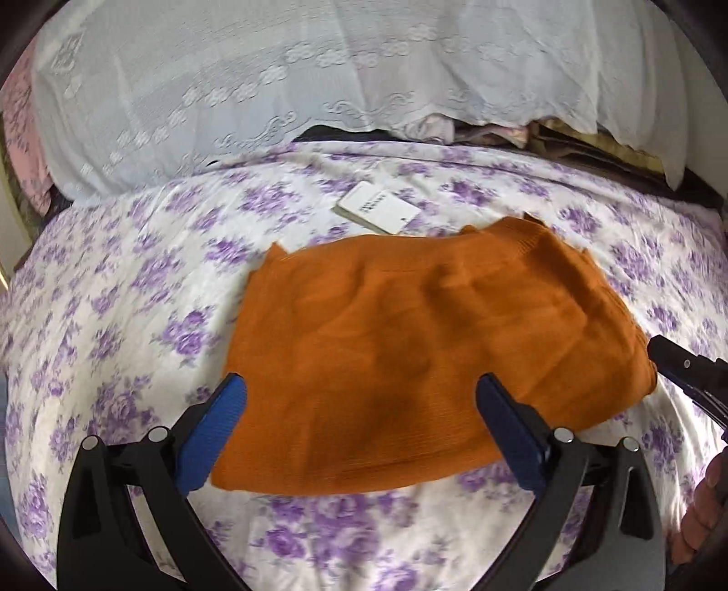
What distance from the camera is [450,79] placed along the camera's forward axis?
349 millimetres

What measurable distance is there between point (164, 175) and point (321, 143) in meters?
0.407

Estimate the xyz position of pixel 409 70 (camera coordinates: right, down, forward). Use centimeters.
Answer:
(8.3, -38.8, 35.3)

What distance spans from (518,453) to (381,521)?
82mm

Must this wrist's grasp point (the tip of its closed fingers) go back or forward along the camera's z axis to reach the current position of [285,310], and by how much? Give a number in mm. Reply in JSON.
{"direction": "forward", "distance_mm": 51}

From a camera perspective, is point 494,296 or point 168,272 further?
point 168,272

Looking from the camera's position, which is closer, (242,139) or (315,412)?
(315,412)

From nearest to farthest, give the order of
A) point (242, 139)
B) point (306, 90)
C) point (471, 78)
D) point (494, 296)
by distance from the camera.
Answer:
point (494, 296)
point (471, 78)
point (306, 90)
point (242, 139)

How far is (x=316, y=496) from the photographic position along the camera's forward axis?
0.381 feet

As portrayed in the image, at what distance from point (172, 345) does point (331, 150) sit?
0.342m

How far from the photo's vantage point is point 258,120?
0.427m

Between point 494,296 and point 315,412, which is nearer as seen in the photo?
point 315,412

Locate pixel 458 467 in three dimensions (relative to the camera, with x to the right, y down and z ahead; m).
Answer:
(0.049, 0.085, 0.115)

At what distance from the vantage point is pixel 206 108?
1.290 feet

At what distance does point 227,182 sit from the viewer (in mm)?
347

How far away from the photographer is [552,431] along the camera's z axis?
65 mm

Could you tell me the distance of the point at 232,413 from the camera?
0.096 metres

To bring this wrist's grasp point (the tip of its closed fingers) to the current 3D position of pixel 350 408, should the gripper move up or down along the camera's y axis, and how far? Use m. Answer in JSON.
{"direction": "down", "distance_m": 0.023}

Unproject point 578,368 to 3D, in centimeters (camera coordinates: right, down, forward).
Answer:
(14.8, 4.7, 14.3)

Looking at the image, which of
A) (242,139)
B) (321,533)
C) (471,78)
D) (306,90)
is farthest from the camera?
(242,139)

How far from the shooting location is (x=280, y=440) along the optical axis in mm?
127

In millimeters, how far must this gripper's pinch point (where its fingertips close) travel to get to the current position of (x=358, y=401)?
23

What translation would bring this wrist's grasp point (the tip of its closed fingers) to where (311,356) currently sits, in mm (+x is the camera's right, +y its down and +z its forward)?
(-29, 0, 31)

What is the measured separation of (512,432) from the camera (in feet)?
0.244

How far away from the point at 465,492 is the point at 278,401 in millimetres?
112

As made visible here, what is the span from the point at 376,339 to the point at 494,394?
0.304 feet

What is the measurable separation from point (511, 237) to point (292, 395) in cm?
22.9
